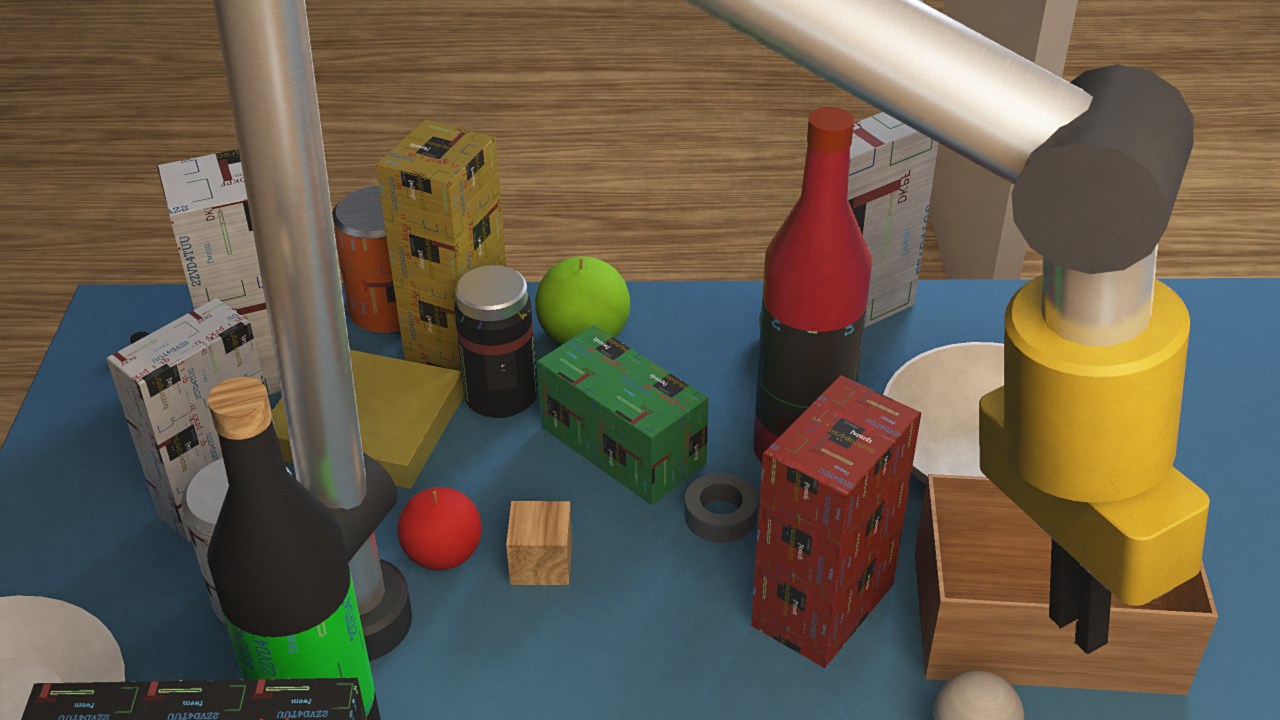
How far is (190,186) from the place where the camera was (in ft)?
3.589

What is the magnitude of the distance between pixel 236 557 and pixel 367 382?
1.272ft

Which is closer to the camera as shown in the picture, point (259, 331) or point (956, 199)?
point (259, 331)

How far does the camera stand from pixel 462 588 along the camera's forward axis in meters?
1.045

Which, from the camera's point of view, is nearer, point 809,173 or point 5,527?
point 809,173

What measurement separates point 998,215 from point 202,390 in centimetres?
142.8

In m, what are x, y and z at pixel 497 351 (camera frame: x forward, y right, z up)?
(1.126, -0.111, 0.007)

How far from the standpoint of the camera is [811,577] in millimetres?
943

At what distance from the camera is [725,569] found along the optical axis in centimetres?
105.7

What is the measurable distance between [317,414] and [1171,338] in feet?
1.612

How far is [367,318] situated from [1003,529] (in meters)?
0.559

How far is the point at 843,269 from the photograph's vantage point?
3.284 ft

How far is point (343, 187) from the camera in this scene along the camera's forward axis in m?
2.753

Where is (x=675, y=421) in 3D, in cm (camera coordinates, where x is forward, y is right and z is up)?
(107.2, 2.6, -4.5)

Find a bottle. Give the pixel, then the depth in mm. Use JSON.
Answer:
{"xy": [812, 286], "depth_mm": 1003}

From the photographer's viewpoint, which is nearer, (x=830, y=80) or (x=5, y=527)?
(x=830, y=80)

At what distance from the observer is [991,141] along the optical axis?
539 mm

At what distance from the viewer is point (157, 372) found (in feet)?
3.230

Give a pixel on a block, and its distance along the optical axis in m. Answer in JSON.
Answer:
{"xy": [539, 543], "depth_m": 1.020}
